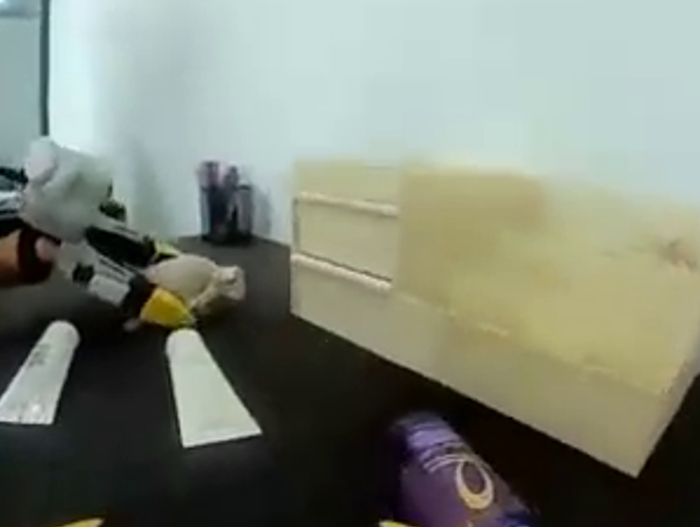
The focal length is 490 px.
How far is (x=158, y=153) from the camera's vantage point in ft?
3.854

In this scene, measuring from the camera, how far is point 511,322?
294 millimetres

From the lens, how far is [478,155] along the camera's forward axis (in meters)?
0.543

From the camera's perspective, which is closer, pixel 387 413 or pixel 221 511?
pixel 221 511

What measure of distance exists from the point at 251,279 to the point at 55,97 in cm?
211.2

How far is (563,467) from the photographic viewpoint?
0.246 meters

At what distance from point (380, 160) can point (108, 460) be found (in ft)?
1.700

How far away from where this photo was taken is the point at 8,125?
6.775 feet

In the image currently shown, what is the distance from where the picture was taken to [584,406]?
0.258m

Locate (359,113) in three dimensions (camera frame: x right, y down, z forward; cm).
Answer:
(1.8, -20.6, 66.6)

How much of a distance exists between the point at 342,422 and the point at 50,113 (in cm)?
255.9

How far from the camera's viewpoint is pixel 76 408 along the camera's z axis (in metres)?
0.265

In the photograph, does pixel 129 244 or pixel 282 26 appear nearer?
pixel 129 244

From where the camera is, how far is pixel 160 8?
3.503 ft

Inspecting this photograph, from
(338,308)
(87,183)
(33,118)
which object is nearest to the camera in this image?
(87,183)

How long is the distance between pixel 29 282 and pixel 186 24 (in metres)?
0.825

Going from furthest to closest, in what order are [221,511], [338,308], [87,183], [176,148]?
[176,148] > [338,308] > [87,183] > [221,511]

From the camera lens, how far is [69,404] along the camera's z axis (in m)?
0.271

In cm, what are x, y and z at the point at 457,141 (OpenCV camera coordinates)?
(12.9, -14.1, 56.0)

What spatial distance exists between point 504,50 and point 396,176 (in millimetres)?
261

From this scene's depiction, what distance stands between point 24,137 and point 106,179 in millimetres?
2371

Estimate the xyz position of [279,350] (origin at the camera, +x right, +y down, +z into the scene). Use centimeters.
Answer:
(-5.5, 6.9, 38.9)

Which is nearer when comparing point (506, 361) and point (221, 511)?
point (221, 511)
